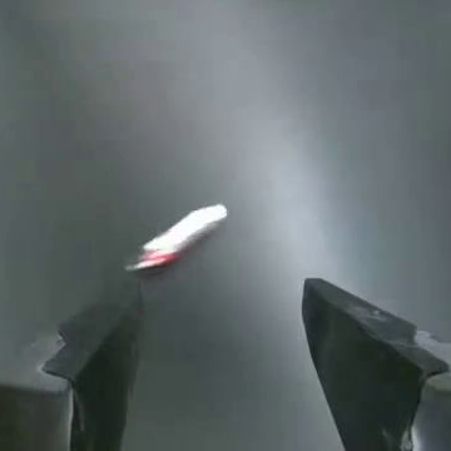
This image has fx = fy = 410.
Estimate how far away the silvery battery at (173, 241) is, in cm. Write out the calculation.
True span ~ 6.6 cm
Edge pixels: (131, 271), (224, 206)
Span in the image = sqrt((224 - 131)**2 + (271 - 206)**2) = 113 px
Depth = focal length * true span / span in the image = 410 * 6.6 / 113 = 23.9 cm
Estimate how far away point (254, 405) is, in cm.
21.5
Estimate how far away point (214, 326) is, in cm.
22.5
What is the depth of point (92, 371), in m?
0.066
